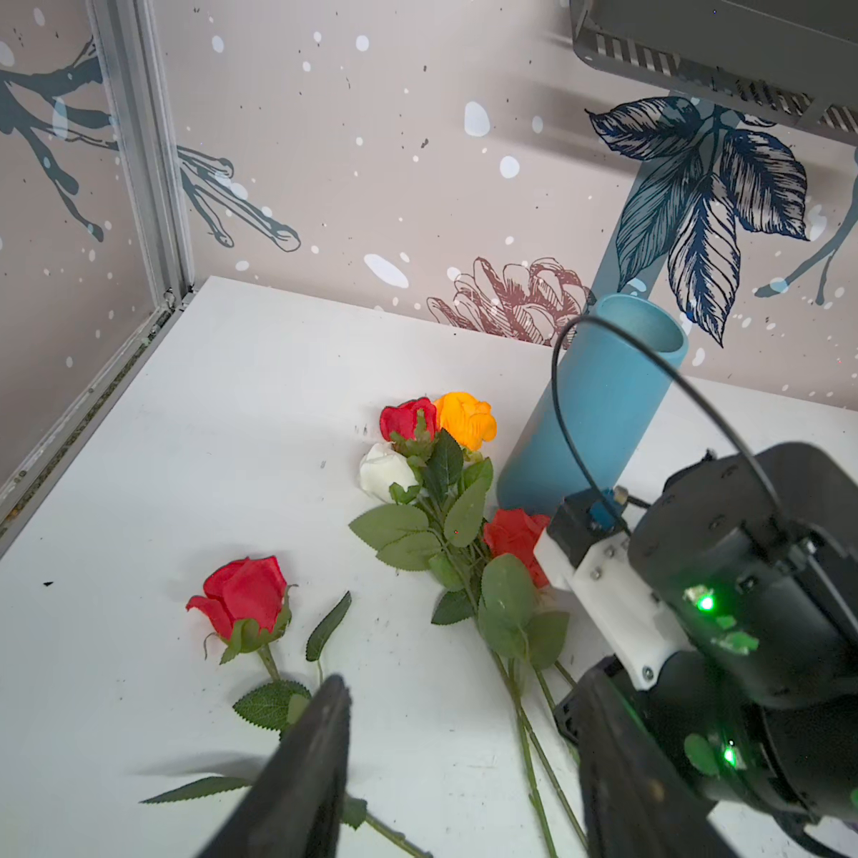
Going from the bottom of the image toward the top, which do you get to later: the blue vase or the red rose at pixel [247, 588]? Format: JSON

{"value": "the blue vase"}

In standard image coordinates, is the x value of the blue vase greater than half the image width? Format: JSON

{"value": "yes"}

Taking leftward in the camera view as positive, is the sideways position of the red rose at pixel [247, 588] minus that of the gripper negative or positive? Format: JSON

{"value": "positive"}

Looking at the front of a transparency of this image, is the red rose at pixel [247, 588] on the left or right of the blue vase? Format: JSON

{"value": "left"}

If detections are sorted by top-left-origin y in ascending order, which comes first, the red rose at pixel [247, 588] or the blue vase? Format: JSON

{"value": "the blue vase"}

